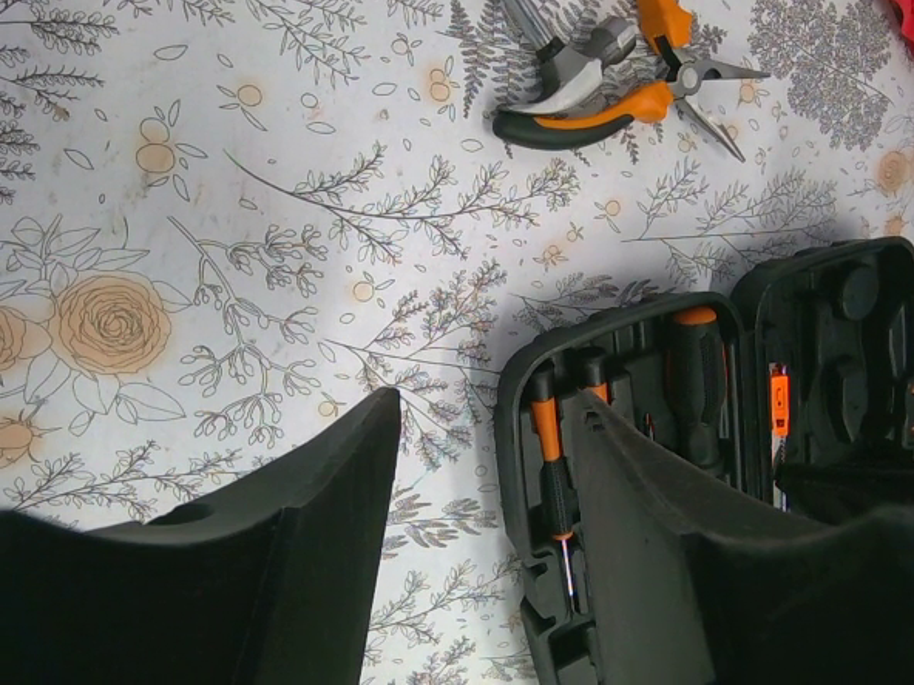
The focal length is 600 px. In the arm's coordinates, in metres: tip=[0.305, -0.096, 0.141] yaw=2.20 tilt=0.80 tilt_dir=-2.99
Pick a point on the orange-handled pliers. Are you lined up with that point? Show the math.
Orange-handled pliers: pixel (667, 22)
Where the gripper would land if lowered vertically: (359, 316)
Error right in the picture ≈ 0.144 m
Error up in the picture ≈ 0.134 m
Picture right, in the arm's axes = (cos(yaw), sin(yaw)) = (cos(2.20), sin(2.20)) = (-0.589, 0.808)
Picture up, in the arm's axes = (-sin(yaw), cos(yaw)) = (-0.808, -0.589)
Move = error right · picture right + error up · picture up = 0.144 · (-0.589, 0.808) + 0.134 · (-0.808, -0.589) = (-0.193, 0.037) m
Target = tip + move = (0.305, -0.096) + (-0.193, 0.037) = (0.112, -0.059) m
Distance to move = √((-0.193)² + 0.037²) = 0.197 m
Lined up (within 0.02 m)? 0.197 ≥ 0.02, so no
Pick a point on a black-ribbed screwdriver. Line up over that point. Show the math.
Black-ribbed screwdriver: pixel (553, 477)
Where the gripper would land if lowered vertically: (359, 316)
Error right in the picture ≈ 0.084 m
Error up in the picture ≈ -0.081 m
Picture right, in the arm's axes = (cos(yaw), sin(yaw)) = (cos(2.20), sin(2.20)) = (-0.589, 0.808)
Picture up, in the arm's axes = (-sin(yaw), cos(yaw)) = (-0.808, -0.589)
Move = error right · picture right + error up · picture up = 0.084 · (-0.589, 0.808) + (-0.081) · (-0.808, -0.589) = (0.016, 0.116) m
Target = tip + move = (0.305, -0.096) + (0.016, 0.116) = (0.321, 0.020) m
Distance to move = √(0.016² + 0.116²) = 0.117 m
Lined up before the move (within 0.02 m)? 0.117 ≥ 0.02, so no
